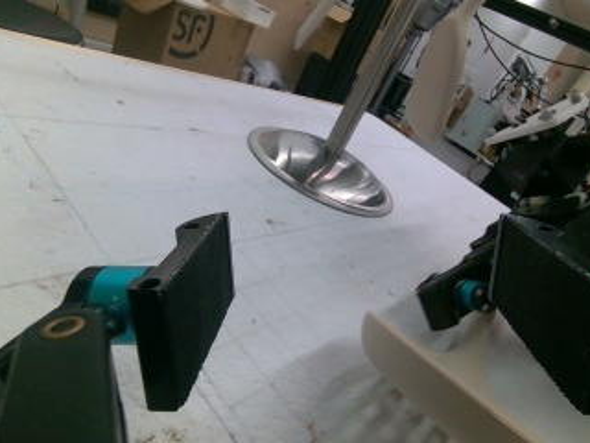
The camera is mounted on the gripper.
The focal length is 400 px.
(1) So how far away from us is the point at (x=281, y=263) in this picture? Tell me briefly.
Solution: The z-distance from the camera to the point at (x=281, y=263) is 230 mm.
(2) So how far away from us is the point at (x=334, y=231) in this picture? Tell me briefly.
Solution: The z-distance from the camera to the point at (x=334, y=231) is 288 mm.
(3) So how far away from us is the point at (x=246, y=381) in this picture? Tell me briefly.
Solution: The z-distance from the camera to the point at (x=246, y=381) is 156 mm.
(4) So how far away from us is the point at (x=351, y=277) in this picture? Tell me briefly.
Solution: The z-distance from the camera to the point at (x=351, y=277) is 247 mm.
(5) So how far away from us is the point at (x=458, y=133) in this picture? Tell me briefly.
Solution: The z-distance from the camera to the point at (x=458, y=133) is 4268 mm.
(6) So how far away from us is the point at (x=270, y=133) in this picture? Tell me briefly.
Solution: The z-distance from the camera to the point at (x=270, y=133) is 381 mm.
